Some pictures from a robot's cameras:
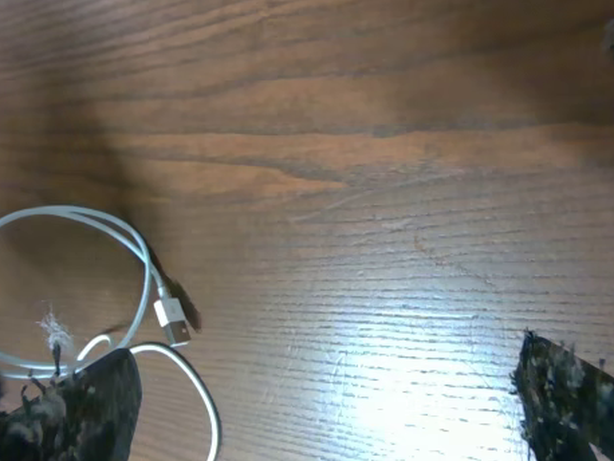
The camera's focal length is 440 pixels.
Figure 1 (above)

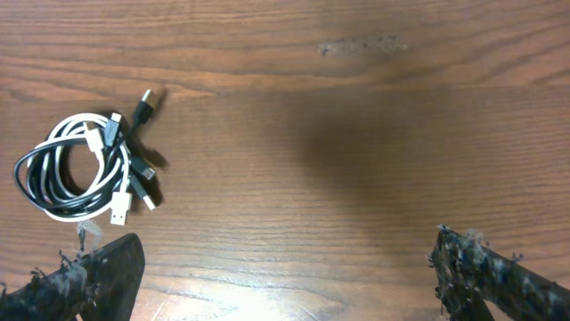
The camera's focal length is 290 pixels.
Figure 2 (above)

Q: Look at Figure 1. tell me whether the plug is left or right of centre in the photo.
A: left
